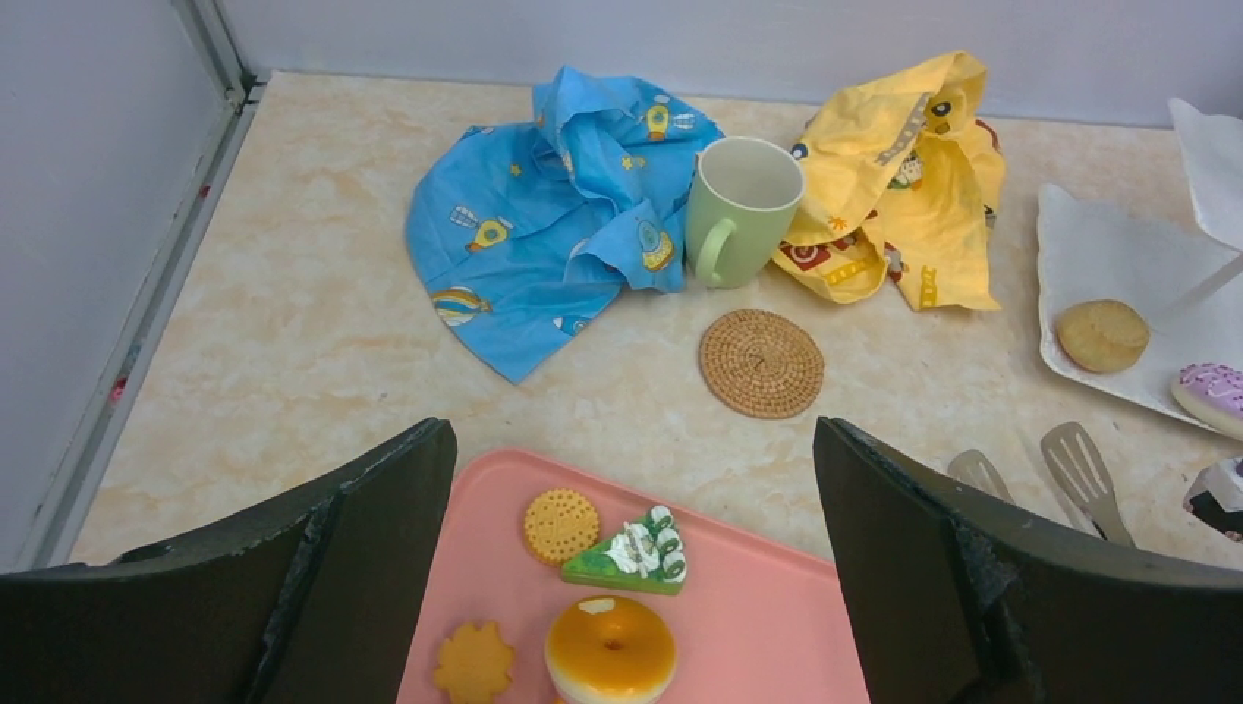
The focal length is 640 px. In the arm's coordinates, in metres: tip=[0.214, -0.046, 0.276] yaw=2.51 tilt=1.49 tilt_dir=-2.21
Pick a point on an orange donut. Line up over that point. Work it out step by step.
Orange donut: pixel (610, 651)
Where the gripper would land: (584, 637)
Offset right in the image ≈ 0.013 m
Offset up in the image ≈ -0.008 m
Image right, in the arm's axes = (cos(yaw), sin(yaw)) = (cos(2.51), sin(2.51)) = (-0.807, 0.590)
Image up, in the arm's axes = (-sin(yaw), cos(yaw)) = (-0.590, -0.807)
Move = offset right * image right + offset up * image up = 0.013 * (-0.807, 0.590) + (-0.008) * (-0.590, -0.807) = (-0.006, 0.014) m
Goal = tip + move = (0.214, -0.046) + (-0.006, 0.014) = (0.208, -0.032) m
Length of the move = sqrt((-0.006)^2 + 0.014^2) = 0.015 m
Lined up to begin with (within 0.02 m)? 0.015 < 0.02, so yes
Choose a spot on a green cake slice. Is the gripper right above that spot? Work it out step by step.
Green cake slice: pixel (636, 561)
Where the gripper would land: (584, 637)
Offset right in the image ≈ 0.028 m
Offset up in the image ≈ 0.041 m
Image right, in the arm's axes = (cos(yaw), sin(yaw)) = (cos(2.51), sin(2.51)) = (-0.807, 0.590)
Image up, in the arm's axes = (-sin(yaw), cos(yaw)) = (-0.590, -0.807)
Move = offset right * image right + offset up * image up = 0.028 * (-0.807, 0.590) + 0.041 * (-0.590, -0.807) = (-0.047, -0.017) m
Goal = tip + move = (0.214, -0.046) + (-0.047, -0.017) = (0.167, -0.063) m
Length of the move = sqrt((-0.047)^2 + (-0.017)^2) = 0.050 m
Lined up (within 0.02 m)? 0.050 >= 0.02, so no
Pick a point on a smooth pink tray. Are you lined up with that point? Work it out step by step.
Smooth pink tray: pixel (757, 619)
Where the gripper would land: (584, 637)
Offset right in the image ≈ 0.106 m
Offset up in the image ≈ 0.021 m
Image right, in the arm's axes = (cos(yaw), sin(yaw)) = (cos(2.51), sin(2.51)) = (-0.807, 0.590)
Image up, in the arm's axes = (-sin(yaw), cos(yaw)) = (-0.590, -0.807)
Move = offset right * image right + offset up * image up = 0.106 * (-0.807, 0.590) + 0.021 * (-0.590, -0.807) = (-0.098, 0.046) m
Goal = tip + move = (0.214, -0.046) + (-0.098, 0.046) = (0.116, 0.000) m
Length of the move = sqrt((-0.098)^2 + 0.046^2) = 0.108 m
Lined up (within 0.02 m)? 0.108 >= 0.02, so no
